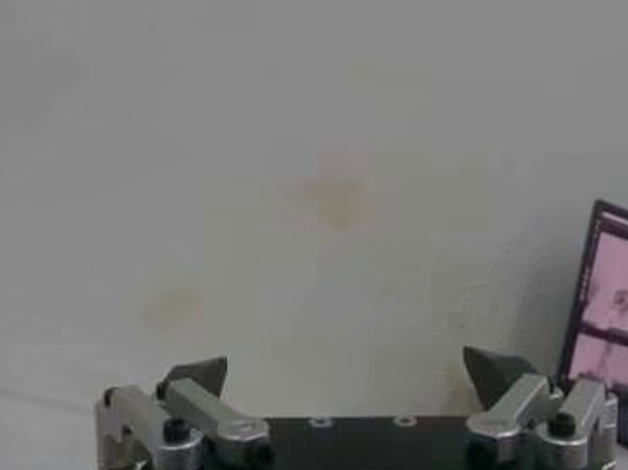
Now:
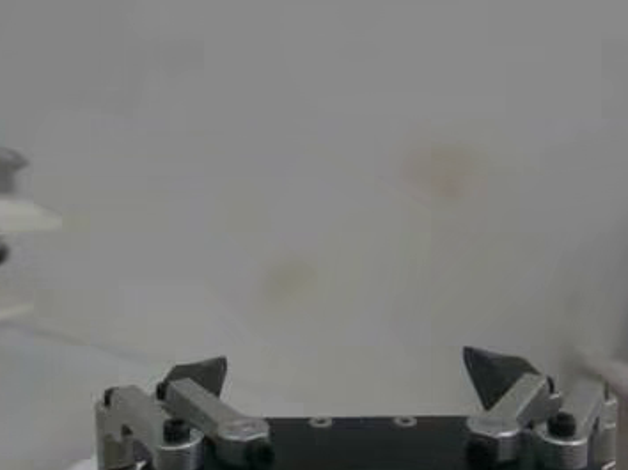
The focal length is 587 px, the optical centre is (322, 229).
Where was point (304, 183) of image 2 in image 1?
[193, 209]
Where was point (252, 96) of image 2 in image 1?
[140, 118]
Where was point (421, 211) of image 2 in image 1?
[312, 239]
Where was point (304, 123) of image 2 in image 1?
[194, 147]
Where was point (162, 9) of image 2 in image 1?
[44, 25]
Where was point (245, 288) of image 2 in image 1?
[129, 316]
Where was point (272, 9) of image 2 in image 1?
[162, 31]
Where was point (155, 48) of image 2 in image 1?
[35, 65]
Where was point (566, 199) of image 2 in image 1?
[452, 228]
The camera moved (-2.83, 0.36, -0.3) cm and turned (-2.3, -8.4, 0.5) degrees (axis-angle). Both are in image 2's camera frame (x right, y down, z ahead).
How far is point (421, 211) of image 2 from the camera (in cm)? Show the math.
In image 1: (312, 239)
Lens distortion: small
With the camera's turn undone = (312, 239) rotated by (2.3, 8.4, -0.5) degrees = (398, 215)
Shift in x = 398 - 421 = -23 px
Pixels from centre = 398 - 322 = 76 px
Depth = (focal length × move right - pixels from centre × move ahead) / shift = (587 × (-2.83) - 76 × (-0.3)) / (-23) = (-1661.21 - (-22.8)) / (-23) = -1638.41 / (-23) = 71.2 cm
